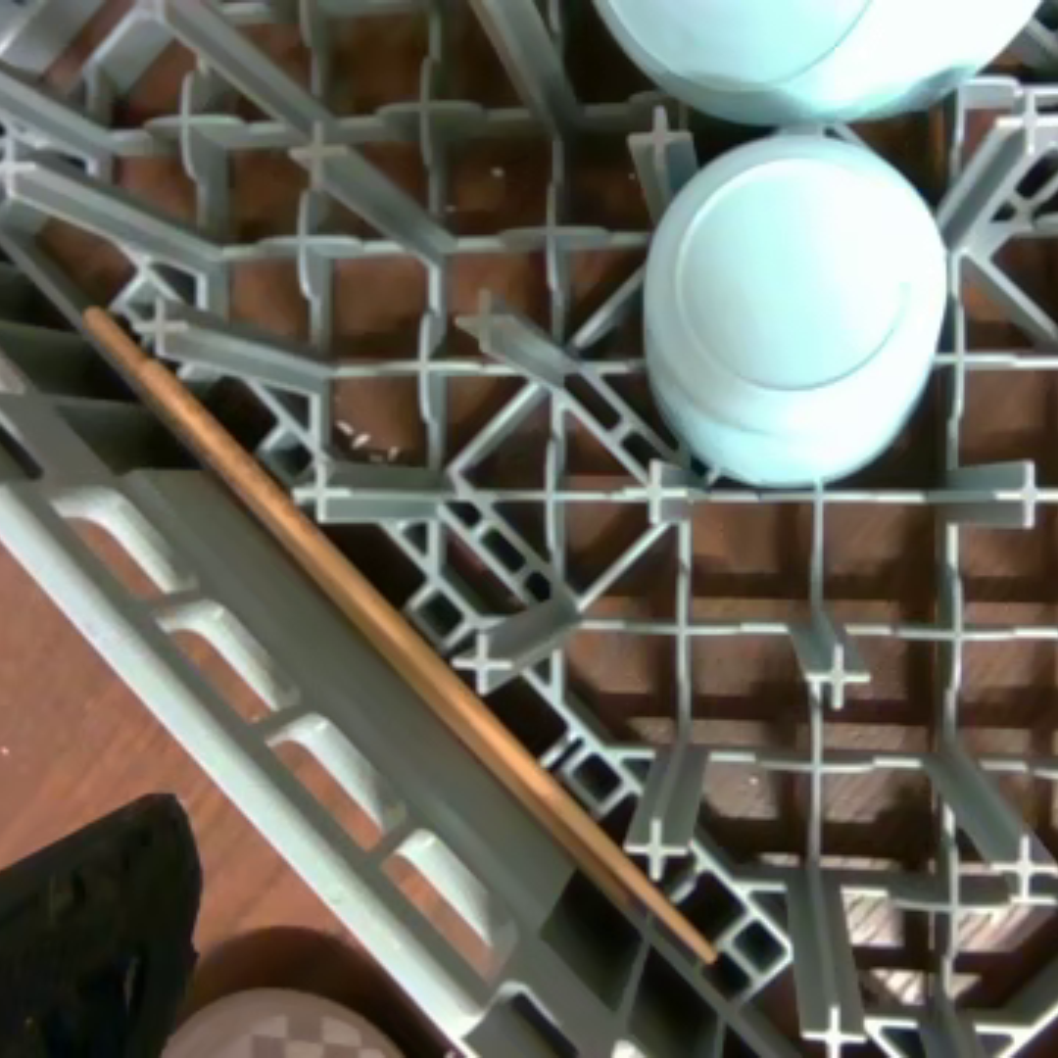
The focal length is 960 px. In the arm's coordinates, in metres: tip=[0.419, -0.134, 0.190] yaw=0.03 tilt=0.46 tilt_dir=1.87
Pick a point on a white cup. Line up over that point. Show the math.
White cup: at (800, 254)
Spot straight below the gripper: (725, 652)
Offset right in the image ~ 0.019 m
Offset up in the image ~ 0.087 m
Image right, in the arm's axes = (cos(yaw), sin(yaw)) = (cos(0.03), sin(0.03)) = (1.000, 0.030)
Image up, in the arm's axes = (-sin(yaw), cos(yaw)) = (-0.030, 1.000)
Move = offset right * image right + offset up * image up = 0.019 * (1.000, 0.030) + 0.087 * (-0.030, 1.000) = (0.016, 0.088) m
New position = tip + move = (0.419, -0.134) + (0.016, 0.088) = (0.435, -0.046) m
Length of the move = sqrt(0.016**2 + 0.088**2) = 0.089 m
Lined up already (within 0.02 m)? 0.089 >= 0.02, so no
